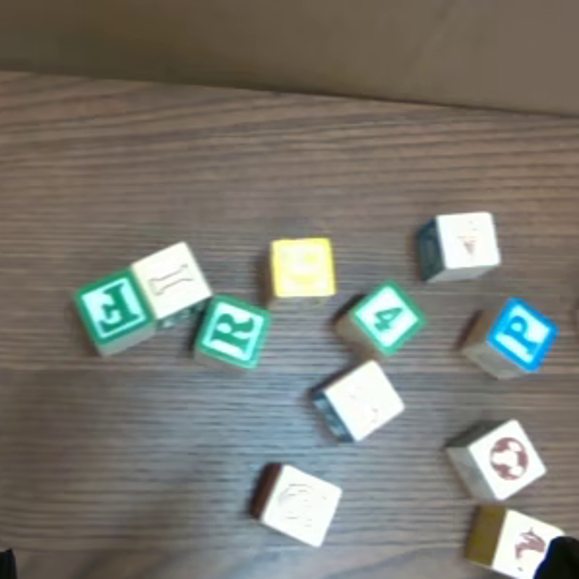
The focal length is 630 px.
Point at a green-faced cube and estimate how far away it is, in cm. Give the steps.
Location: (235, 328)
Endpoints: (222, 364), (242, 303)
Apparent size = sqrt((242 - 222)^2 + (364 - 303)^2) = 64 px
True size: about 3.1 cm
Depth = focal length * true size / apparent size = 630 * 3.1 / 64 = 30.5 cm
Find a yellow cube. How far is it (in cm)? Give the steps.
Location: (303, 264)
Endpoints: (272, 269), (334, 267)
Apparent size = sqrt((334 - 272)^2 + (269 - 267)^2) = 62 px
True size: about 3.1 cm
Depth = focal length * true size / apparent size = 630 * 3.1 / 62 = 31.5 cm
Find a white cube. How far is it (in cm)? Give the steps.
Location: (492, 454)
Endpoints: (476, 427), (515, 492)
Apparent size = sqrt((515 - 476)^2 + (492 - 427)^2) = 76 px
True size: about 3.6 cm
Depth = focal length * true size / apparent size = 630 * 3.6 / 76 = 29.8 cm
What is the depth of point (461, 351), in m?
0.35
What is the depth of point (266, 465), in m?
0.32
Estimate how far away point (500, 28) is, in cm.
31.0
